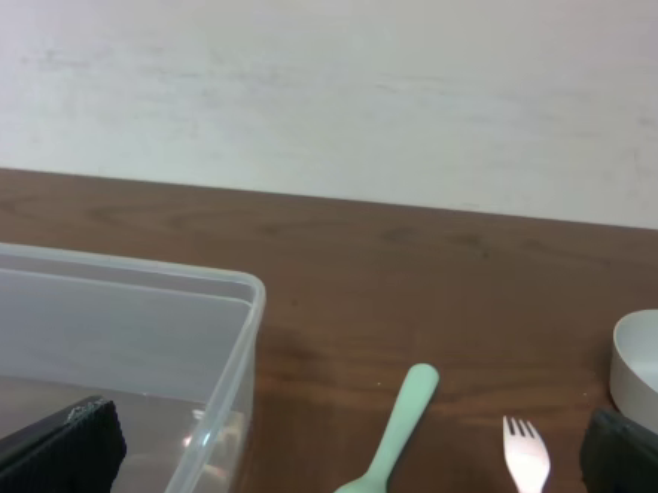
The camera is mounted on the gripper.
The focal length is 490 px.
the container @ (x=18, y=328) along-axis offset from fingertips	7.5 in
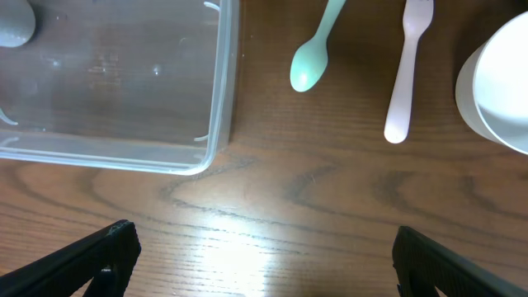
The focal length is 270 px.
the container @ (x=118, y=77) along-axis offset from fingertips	8.9 in
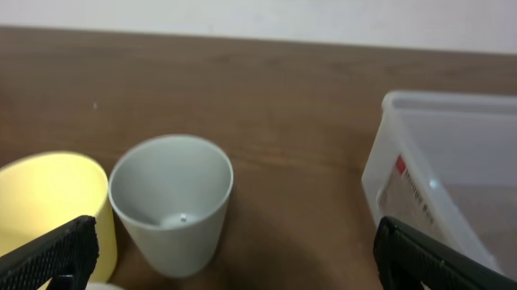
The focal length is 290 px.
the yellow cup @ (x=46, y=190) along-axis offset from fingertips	3.7 in
